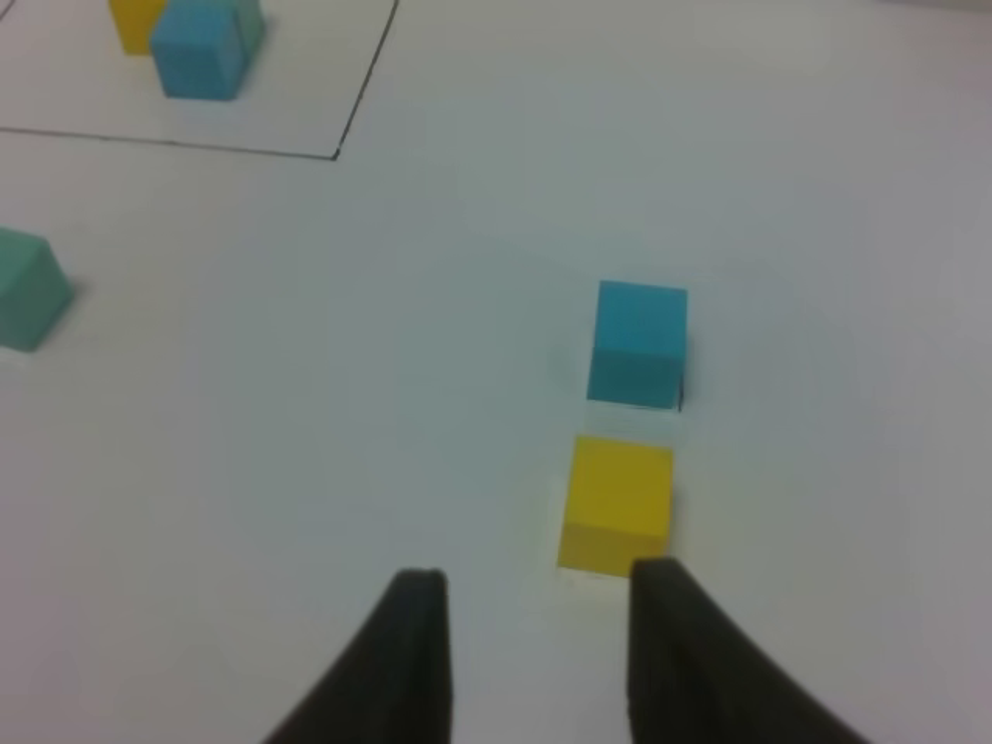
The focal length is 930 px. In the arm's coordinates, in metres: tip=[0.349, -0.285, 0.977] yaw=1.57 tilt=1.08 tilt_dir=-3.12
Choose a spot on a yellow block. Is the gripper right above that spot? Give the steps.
Yellow block: at (617, 512)
Where the gripper would land: below the picture
Error right in the picture ≈ 0.037 m
Error up in the picture ≈ 0.136 m
Picture right, in the arm's axes = (cos(yaw), sin(yaw)) = (cos(1.57), sin(1.57)) = (0.001, 1.000)
Picture up, in the arm's axes = (-sin(yaw), cos(yaw)) = (-1.000, 0.001)
Move = error right × picture right + error up × picture up = 0.037 × (0.001, 1.000) + 0.136 × (-1.000, 0.001) = (-0.136, 0.037) m
Goal = tip + move = (0.349, -0.285) + (-0.136, 0.037) = (0.213, -0.248) m
Distance to move = √((-0.136)² + 0.037²) = 0.141 m
Lined up (within 0.02 m)? 0.141 ≥ 0.02, so no
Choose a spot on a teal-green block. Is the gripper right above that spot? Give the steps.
Teal-green block: at (36, 290)
Where the gripper would land: below the picture
Error right in the picture ≈ -0.231 m
Error up in the picture ≈ 0.268 m
Picture right, in the arm's axes = (cos(yaw), sin(yaw)) = (cos(1.57), sin(1.57)) = (0.001, 1.000)
Picture up, in the arm's axes = (-sin(yaw), cos(yaw)) = (-1.000, 0.001)
Move = error right × picture right + error up × picture up = -0.231 × (0.001, 1.000) + 0.268 × (-1.000, 0.001) = (-0.268, -0.231) m
Goal = tip + move = (0.349, -0.285) + (-0.268, -0.231) = (0.081, -0.516) m
Distance to move = √((-0.268)² + (-0.231)²) = 0.354 m
Lined up (within 0.02 m)? 0.354 ≥ 0.02, so no
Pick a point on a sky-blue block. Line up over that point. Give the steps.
Sky-blue block: at (642, 340)
Where the gripper would land: below the picture
Error right in the picture ≈ 0.055 m
Error up in the picture ≈ 0.221 m
Picture right, in the arm's axes = (cos(yaw), sin(yaw)) = (cos(1.57), sin(1.57)) = (0.001, 1.000)
Picture up, in the arm's axes = (-sin(yaw), cos(yaw)) = (-1.000, 0.001)
Move = error right × picture right + error up × picture up = 0.055 × (0.001, 1.000) + 0.221 × (-1.000, 0.001) = (-0.221, 0.055) m
Goal = tip + move = (0.349, -0.285) + (-0.221, 0.055) = (0.128, -0.230) m
Distance to move = √((-0.221)² + 0.055²) = 0.228 m
Lined up to begin with (within 0.02 m)? 0.228 ≥ 0.02, so no
